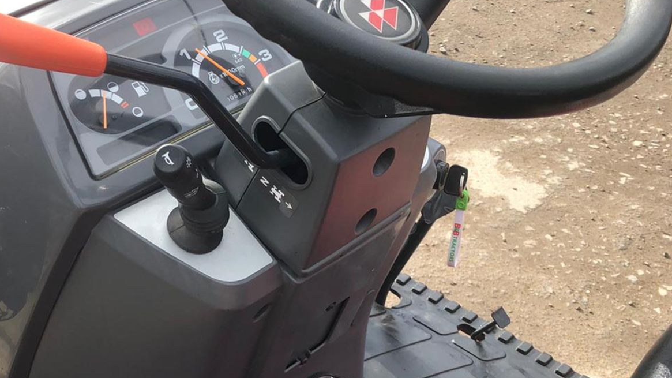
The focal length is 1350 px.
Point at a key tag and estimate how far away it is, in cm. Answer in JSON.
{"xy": [457, 229], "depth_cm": 141.2}
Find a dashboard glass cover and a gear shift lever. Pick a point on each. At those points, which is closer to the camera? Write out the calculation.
Dashboard glass cover: pixel (181, 48), depth ~ 107.3 cm
Gear shift lever: pixel (191, 202), depth ~ 93.7 cm
Comparison: 93.7 < 107.3
Closer to the camera: gear shift lever
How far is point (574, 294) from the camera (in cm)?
186.3
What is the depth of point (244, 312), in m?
0.974
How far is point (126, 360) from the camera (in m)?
1.009
